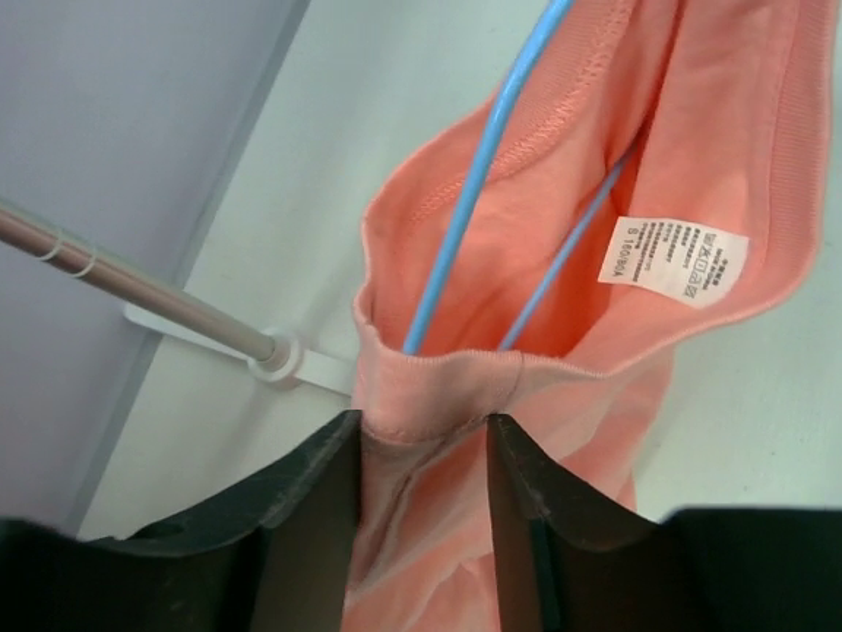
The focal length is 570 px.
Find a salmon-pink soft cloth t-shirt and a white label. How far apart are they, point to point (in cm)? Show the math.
Salmon-pink soft cloth t-shirt: pixel (718, 84), depth ≈ 17.4 cm
White label: pixel (689, 262), depth ≈ 18.1 cm
Difference across the image ≈ 5.4 cm
Depth difference = 18.1 − 17.4 = 0.7 cm
Straight-line distance = √(difference across the image² + depth difference²) = √(5.4² + 0.7²) = 5.4 cm
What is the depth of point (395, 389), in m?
0.13
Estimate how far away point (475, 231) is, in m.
0.19
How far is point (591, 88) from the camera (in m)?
0.17
